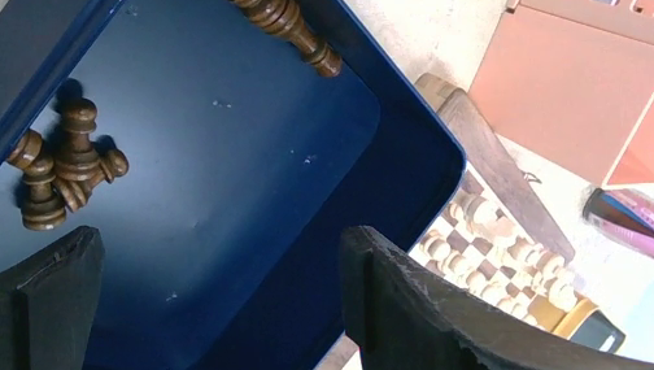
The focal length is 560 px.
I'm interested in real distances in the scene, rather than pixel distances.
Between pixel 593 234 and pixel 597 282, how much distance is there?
0.377 ft

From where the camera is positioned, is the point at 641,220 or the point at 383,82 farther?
the point at 641,220

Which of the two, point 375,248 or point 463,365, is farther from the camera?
point 375,248

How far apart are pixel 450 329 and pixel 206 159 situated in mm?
170

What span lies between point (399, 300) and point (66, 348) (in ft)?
0.228

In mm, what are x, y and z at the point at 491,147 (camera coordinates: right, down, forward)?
(92, -22, 332)

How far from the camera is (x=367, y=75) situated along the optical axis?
24.9 centimetres

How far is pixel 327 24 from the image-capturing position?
0.203 meters

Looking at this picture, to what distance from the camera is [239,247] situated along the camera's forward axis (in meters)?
0.277

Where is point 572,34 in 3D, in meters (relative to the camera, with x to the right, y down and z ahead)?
(0.123, -0.076, 0.292)

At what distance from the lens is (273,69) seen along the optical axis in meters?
0.234

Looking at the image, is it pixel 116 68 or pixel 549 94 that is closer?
pixel 116 68

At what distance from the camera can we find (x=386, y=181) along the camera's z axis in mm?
283

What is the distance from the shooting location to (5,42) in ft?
0.474

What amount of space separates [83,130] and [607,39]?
0.800ft

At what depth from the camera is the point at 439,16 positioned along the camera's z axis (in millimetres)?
286

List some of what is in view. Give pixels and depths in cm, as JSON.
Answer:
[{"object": "dark blue tray", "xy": [244, 164], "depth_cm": 25.1}]

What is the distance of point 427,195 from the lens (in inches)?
10.53
